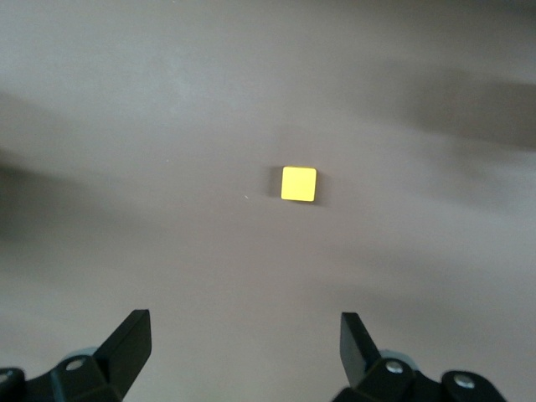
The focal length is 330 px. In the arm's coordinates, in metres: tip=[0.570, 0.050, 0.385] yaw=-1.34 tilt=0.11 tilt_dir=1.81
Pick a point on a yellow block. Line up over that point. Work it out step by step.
Yellow block: pixel (298, 184)
Spot straight below the gripper: (286, 210)
Offset right in the picture ≈ 0.021 m
Offset up in the picture ≈ 0.047 m
Picture right, in the arm's axes = (cos(yaw), sin(yaw)) = (cos(-1.34), sin(-1.34)) = (0.229, -0.973)
Picture up, in the arm's axes = (-sin(yaw), cos(yaw)) = (0.973, 0.229)
Move = offset right × picture right + offset up × picture up = 0.021 × (0.229, -0.973) + 0.047 × (0.973, 0.229) = (0.051, -0.010) m
New position = tip + move = (0.570, 0.050) + (0.051, -0.010) = (0.621, 0.040) m
Length of the move = √(0.051² + (-0.010)²) = 0.052 m
Lined up before the move (within 0.02 m)? 0.052 ≥ 0.02, so no
